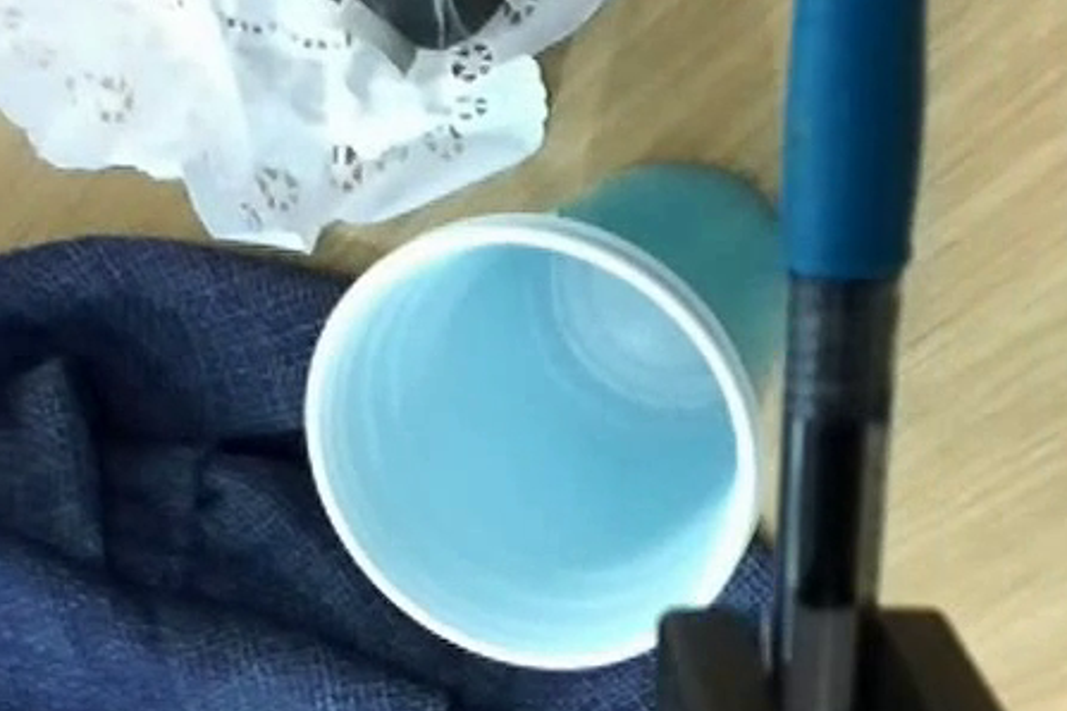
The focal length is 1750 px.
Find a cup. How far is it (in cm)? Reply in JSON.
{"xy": [547, 344], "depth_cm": 45.7}
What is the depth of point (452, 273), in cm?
38.6
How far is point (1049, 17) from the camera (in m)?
0.399
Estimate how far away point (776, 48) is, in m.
0.425
